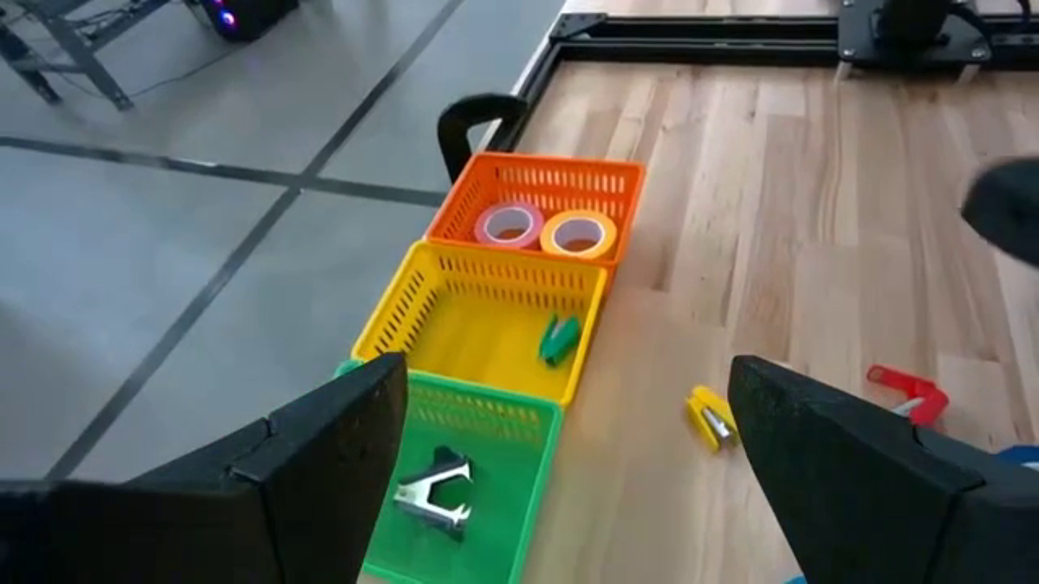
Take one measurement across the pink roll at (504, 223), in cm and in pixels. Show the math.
True span ≈ 5.8 cm
Opposite edges: (477, 221), (543, 228)
Span in pixels = √((543 - 477)² + (228 - 221)²) = 66 px
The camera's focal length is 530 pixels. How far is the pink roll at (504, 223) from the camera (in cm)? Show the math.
Depth = focal length × true span / span in pixels = 530 × 5.8 / 66 = 46.6 cm
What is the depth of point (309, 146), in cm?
219.8
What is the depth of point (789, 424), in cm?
8.6
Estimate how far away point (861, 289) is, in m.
0.388
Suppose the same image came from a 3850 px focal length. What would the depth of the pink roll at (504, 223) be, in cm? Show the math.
Depth = focal length × true span / span in pixels = 3850 × 5.8 / 66 = 338.3 cm
